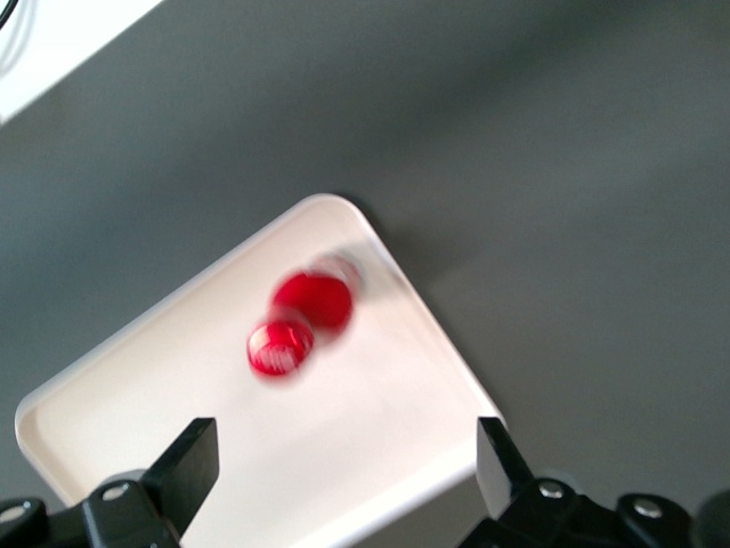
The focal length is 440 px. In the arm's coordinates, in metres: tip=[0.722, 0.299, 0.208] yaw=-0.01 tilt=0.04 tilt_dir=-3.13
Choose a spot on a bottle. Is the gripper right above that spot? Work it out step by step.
Bottle: at (313, 301)
Going straight down, the gripper lands at: (371, 305)
Error right in the image ≈ -0.027 m
Error up in the image ≈ 0.026 m
Image right, in the arm's axes = (cos(yaw), sin(yaw)) = (cos(-0.01), sin(-0.01)) = (1.000, -0.010)
Image up, in the arm's axes = (-sin(yaw), cos(yaw)) = (0.010, 1.000)
Move = error right × image right + error up × image up = -0.027 × (1.000, -0.010) + 0.026 × (0.010, 1.000) = (-0.027, 0.026) m
Target = tip + move = (0.722, 0.299) + (-0.027, 0.026) = (0.695, 0.325) m
Length of the move = √((-0.027)² + 0.026²) = 0.037 m
Lined up (within 0.02 m)? 0.037 ≥ 0.02, so no
